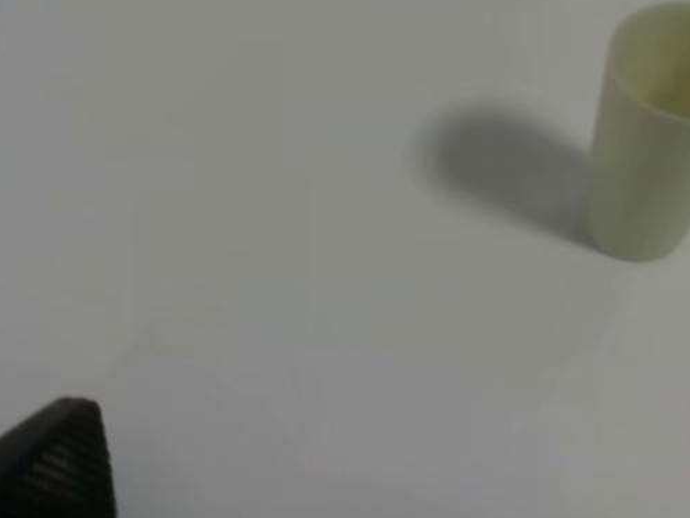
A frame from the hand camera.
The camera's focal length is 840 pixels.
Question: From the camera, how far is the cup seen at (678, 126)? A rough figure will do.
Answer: 30 centimetres from the camera.

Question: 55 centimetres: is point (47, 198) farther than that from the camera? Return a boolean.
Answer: false

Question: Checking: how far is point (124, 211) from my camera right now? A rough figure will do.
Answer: Maybe 41 centimetres.

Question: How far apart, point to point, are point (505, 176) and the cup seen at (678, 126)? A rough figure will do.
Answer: About 12 centimetres apart.

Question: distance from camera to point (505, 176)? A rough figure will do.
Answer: It's 41 centimetres away.

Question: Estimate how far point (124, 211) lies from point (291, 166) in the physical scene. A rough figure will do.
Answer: Roughly 8 centimetres.

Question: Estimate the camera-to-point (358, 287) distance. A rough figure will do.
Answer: I'd say 38 centimetres.

